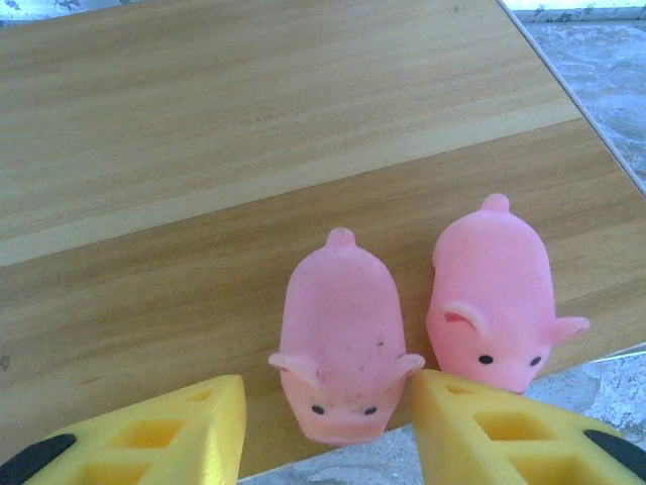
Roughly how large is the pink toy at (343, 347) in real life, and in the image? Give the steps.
True size ≈ 4.3 cm
Edge pixels: (302, 261), (383, 430)
Size in pixels = √((383 − 302)² + (430 − 261)²) = 187 px
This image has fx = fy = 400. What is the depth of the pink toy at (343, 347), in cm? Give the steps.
Distance from the camera = focal length × true size ÷ size in pixels = 400 × 4.3 ÷ 187 = 9.2 cm
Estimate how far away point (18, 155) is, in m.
0.142
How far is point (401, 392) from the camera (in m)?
0.090
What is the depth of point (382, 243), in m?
0.126
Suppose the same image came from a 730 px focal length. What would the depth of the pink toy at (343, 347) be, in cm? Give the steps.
Distance from the camera = focal length × true size ÷ size in pixels = 730 × 4.3 ÷ 187 = 16.8 cm
